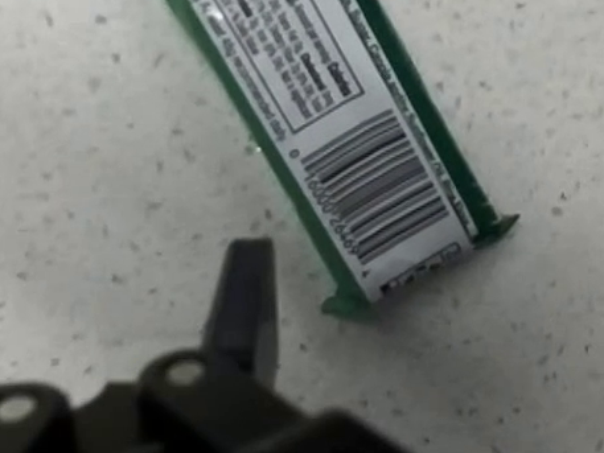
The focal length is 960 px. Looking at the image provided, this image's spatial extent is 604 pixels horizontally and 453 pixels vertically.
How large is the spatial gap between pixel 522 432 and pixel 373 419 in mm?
45

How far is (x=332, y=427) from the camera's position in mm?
96

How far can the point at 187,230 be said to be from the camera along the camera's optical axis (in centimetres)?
25.1

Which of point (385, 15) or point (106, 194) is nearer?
point (385, 15)

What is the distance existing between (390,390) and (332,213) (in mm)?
68

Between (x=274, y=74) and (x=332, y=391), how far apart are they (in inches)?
3.85

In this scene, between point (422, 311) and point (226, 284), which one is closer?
point (226, 284)

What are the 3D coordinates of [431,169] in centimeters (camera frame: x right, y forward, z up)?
(3.1, 23.0, 1.4)

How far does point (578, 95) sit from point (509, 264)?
0.050 m

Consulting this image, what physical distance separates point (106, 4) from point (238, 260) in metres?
0.107

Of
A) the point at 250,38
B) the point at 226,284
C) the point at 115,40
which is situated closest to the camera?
the point at 226,284

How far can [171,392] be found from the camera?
0.367 feet

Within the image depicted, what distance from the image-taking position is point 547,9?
24.3 cm

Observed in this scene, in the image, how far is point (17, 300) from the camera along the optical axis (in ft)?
0.827

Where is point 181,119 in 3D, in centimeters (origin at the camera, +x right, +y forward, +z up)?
(-3.0, 24.2, 2.7)

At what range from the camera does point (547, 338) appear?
274mm

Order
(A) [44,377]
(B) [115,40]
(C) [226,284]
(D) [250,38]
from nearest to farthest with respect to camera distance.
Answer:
(C) [226,284] < (D) [250,38] < (B) [115,40] < (A) [44,377]

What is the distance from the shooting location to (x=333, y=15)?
215 millimetres

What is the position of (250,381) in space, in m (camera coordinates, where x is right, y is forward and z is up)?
(-0.006, 0.113, -0.018)

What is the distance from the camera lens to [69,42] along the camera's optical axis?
0.232m

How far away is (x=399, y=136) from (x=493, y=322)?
7.3 cm

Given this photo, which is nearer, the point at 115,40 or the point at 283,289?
the point at 115,40

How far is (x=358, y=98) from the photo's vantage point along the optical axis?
222 mm
